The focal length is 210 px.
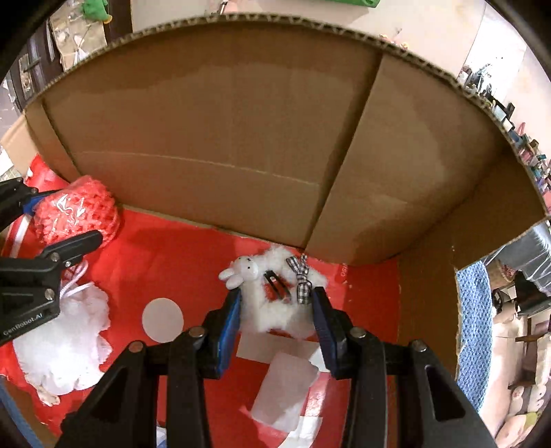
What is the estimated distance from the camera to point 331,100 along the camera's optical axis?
0.058m

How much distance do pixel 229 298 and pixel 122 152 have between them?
111mm

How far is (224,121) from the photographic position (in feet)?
0.243

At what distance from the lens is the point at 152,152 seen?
0.312ft

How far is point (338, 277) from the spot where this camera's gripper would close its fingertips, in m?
0.051

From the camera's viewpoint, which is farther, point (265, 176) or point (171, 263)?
point (171, 263)

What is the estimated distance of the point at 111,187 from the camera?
0.442 ft

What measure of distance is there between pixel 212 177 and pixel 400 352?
0.402ft

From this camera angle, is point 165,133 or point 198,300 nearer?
point 165,133

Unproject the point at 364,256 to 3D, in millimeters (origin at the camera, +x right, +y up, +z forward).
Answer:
(62, -12, 139)

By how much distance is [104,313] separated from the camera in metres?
0.101

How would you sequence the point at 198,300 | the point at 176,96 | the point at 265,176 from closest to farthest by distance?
1. the point at 176,96
2. the point at 265,176
3. the point at 198,300

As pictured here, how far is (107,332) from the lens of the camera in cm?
11.0

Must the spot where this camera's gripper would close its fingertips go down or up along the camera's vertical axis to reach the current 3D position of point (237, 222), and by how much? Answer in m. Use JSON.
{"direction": "up", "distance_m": 0.048}

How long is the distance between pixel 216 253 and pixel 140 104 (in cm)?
11.1

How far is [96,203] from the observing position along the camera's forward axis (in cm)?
11.5

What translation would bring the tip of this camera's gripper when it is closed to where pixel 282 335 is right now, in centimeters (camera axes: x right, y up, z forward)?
(0.3, -2.7, 0.1)

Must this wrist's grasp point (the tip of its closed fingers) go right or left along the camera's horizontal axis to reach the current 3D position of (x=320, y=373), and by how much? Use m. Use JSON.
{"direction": "right", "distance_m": 0.029}

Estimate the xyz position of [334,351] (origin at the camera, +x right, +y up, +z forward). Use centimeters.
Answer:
(2.2, -4.2, 6.9)

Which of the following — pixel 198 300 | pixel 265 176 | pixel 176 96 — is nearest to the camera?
pixel 176 96

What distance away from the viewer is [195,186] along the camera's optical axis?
0.382 ft

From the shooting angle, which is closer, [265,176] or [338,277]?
[265,176]

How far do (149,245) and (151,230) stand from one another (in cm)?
1.4

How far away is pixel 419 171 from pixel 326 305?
0.246 feet

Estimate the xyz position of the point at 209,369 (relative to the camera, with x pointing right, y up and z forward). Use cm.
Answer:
(-2.3, -4.6, 6.1)

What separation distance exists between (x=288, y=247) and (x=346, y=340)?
0.088 metres

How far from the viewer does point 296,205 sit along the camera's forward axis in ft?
0.367
